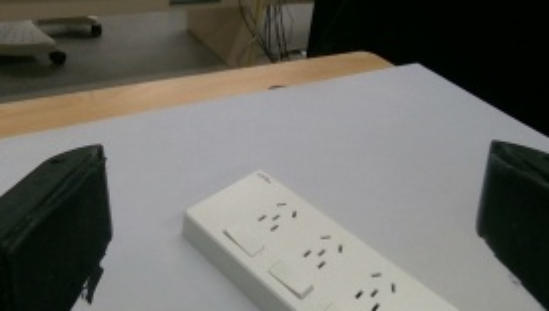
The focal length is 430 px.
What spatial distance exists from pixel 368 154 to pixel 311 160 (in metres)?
0.07

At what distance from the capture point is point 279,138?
1.522 feet

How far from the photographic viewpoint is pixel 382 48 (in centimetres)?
142.7

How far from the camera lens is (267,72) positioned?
2.063 feet

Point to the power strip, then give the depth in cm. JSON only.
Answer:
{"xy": [335, 282], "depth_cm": 29.5}

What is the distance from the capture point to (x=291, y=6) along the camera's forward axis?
185.3cm

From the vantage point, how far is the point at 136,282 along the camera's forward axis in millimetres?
294

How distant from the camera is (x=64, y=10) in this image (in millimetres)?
1343

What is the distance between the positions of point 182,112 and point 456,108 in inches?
14.59

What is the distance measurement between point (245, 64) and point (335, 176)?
155.9cm

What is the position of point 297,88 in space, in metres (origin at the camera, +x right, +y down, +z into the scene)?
(0.029, -0.087, 0.563)

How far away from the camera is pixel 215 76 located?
597 millimetres

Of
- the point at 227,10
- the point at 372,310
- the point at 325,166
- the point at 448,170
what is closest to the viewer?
the point at 372,310

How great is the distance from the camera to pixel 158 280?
29.9 centimetres

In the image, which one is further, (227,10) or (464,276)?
(227,10)

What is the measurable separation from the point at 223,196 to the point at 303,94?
25.0cm

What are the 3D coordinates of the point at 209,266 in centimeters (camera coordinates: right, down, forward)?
(-4.7, 8.0, 31.6)

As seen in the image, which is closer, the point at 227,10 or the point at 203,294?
the point at 203,294
